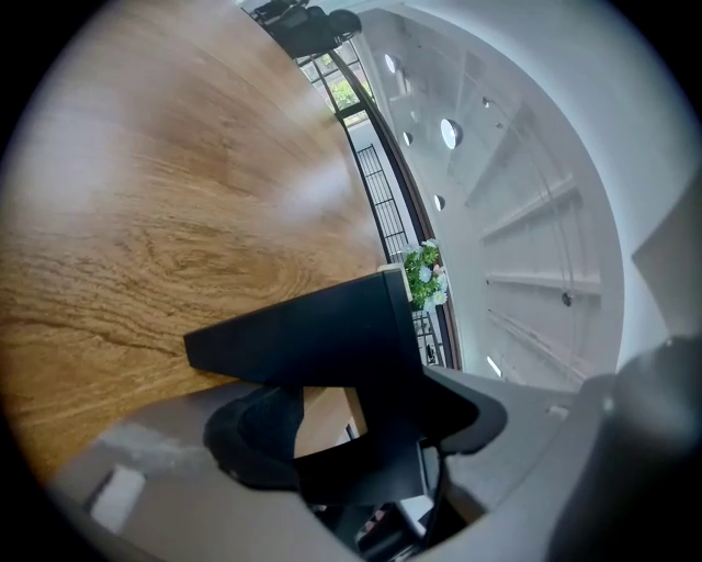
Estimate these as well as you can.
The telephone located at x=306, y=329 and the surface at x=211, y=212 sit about 10.6 cm from each other.
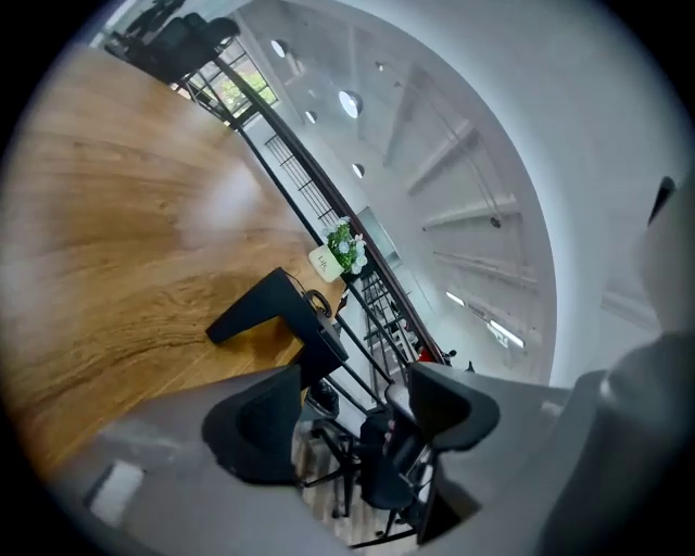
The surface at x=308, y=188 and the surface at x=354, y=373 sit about 567.9 cm from each other.
